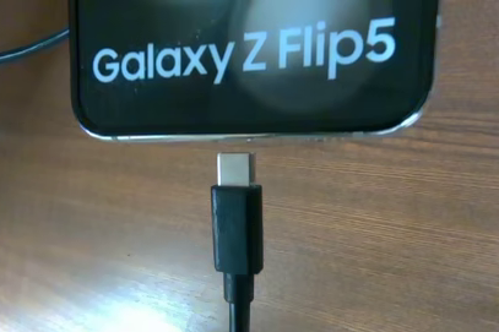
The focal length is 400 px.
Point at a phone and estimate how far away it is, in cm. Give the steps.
Pixel: (195, 67)
Edges: (71, 69), (433, 69)
Size in pixels = 433 - 71 = 362 px
Physical size ≈ 7.2 cm
Depth = focal length · physical size / size in pixels = 400 · 7.2 / 362 = 8.0 cm
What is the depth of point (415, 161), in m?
0.359
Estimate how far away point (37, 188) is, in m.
0.652
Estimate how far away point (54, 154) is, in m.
0.636
